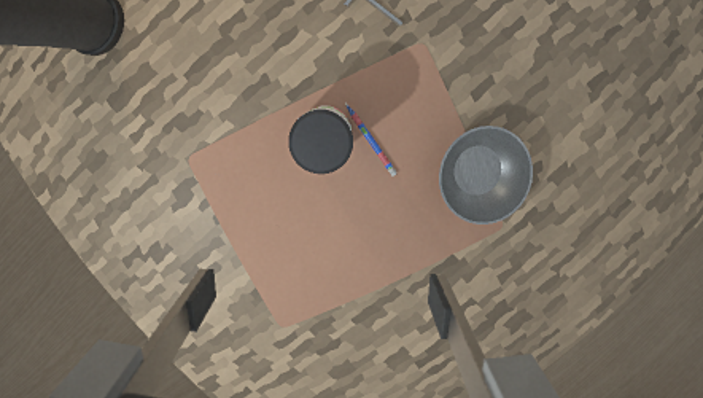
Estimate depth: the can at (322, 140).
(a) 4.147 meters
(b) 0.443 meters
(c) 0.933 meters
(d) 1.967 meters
(b)

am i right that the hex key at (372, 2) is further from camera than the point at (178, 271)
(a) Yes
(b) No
(b)

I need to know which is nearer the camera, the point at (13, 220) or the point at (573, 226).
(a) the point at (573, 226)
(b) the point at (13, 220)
(a)

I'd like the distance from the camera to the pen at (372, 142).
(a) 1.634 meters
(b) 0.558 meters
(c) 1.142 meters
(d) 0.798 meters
(b)

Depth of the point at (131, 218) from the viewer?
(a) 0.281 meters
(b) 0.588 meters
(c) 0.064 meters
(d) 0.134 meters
(b)

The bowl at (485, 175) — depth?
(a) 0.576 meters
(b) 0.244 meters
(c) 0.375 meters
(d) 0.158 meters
(a)

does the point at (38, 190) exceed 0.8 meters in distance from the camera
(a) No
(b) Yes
(a)

